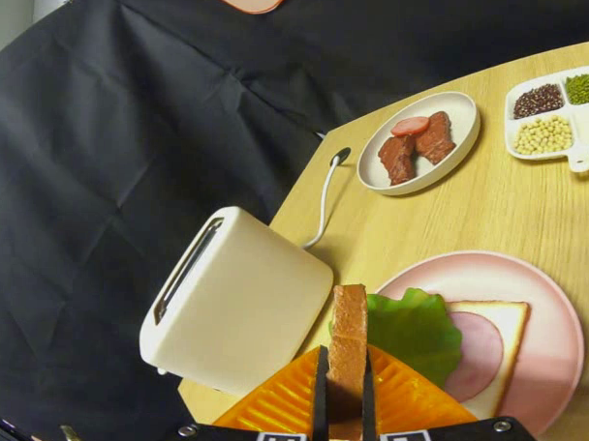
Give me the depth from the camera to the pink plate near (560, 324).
13.1 centimetres.
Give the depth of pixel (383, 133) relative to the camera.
49.9 centimetres.
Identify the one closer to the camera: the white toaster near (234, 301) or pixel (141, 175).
The white toaster near (234, 301).
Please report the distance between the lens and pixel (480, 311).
18.2 centimetres.
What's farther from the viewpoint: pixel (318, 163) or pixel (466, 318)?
Pixel (318, 163).
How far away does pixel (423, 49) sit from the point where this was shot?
56.4 centimetres.
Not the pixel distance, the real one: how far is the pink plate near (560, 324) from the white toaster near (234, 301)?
27.9 centimetres.
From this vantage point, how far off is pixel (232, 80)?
102.9 centimetres.
